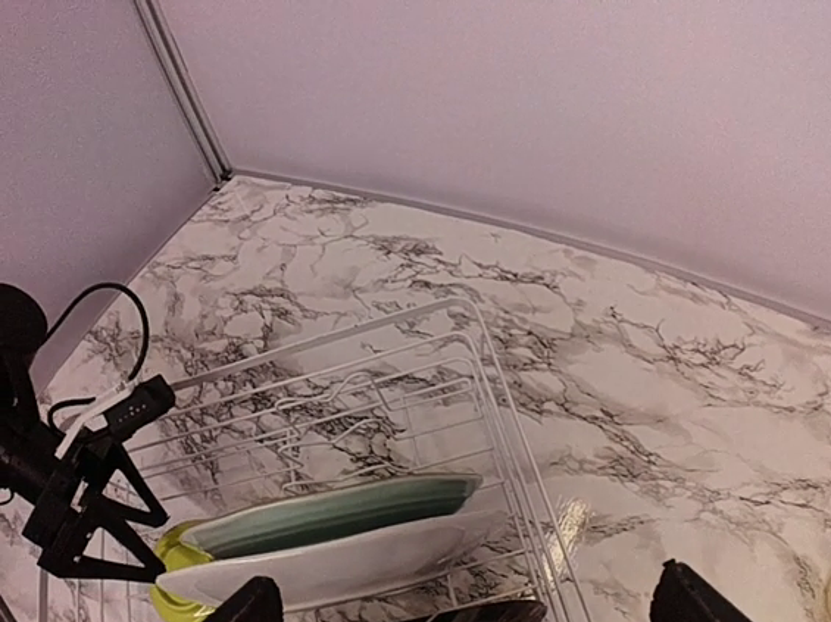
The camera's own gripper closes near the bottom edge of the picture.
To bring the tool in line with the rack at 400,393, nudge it left.
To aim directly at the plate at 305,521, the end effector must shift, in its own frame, down.
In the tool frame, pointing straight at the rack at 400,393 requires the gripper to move down.
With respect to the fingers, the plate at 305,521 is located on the left.
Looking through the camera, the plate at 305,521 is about 21 centimeters away.
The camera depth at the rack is 48 centimeters.
